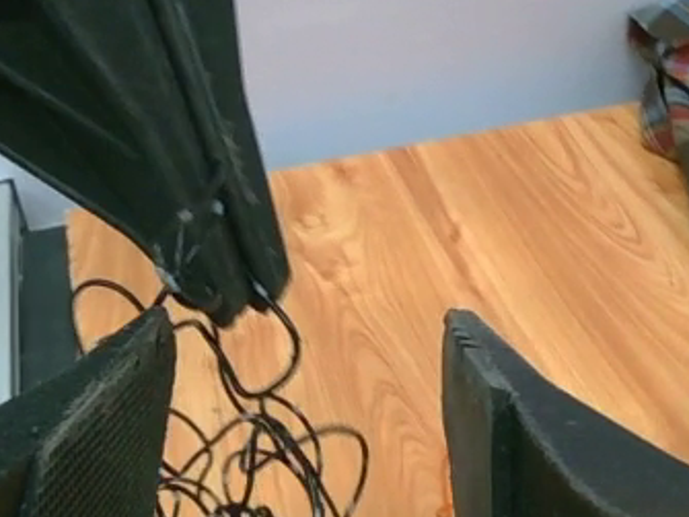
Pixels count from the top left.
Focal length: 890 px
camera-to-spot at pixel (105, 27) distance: 6 inches
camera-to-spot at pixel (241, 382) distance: 20 inches
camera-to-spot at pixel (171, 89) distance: 6 inches
